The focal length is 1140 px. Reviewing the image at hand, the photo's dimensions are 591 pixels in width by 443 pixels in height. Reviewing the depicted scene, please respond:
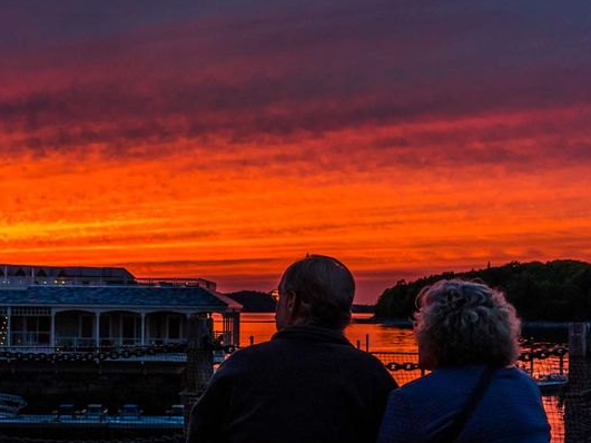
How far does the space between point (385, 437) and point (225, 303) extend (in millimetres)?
54644

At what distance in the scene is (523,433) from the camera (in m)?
3.65

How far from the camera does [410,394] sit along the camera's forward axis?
3.65 metres

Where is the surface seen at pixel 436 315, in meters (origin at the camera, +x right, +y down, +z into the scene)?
(0.47, 0.31, 3.82)

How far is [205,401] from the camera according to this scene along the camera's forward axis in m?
3.96

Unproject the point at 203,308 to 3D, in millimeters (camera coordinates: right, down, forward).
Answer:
(-4238, 4008, 51908)

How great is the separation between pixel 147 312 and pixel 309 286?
54.0 m

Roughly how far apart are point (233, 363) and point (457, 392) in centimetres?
82

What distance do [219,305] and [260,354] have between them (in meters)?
53.6

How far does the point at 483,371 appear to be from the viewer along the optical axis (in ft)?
12.2

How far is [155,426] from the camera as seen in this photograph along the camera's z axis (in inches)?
1242

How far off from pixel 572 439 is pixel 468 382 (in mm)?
5726

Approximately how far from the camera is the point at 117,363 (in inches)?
2083

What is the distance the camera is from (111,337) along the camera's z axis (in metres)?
59.1

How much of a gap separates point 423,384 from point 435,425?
0.44ft

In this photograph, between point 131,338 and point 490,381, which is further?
point 131,338

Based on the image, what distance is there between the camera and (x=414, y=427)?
3.64 m

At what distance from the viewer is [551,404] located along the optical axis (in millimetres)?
36682

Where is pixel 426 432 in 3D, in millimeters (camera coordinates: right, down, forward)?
(417, 672, 3629)
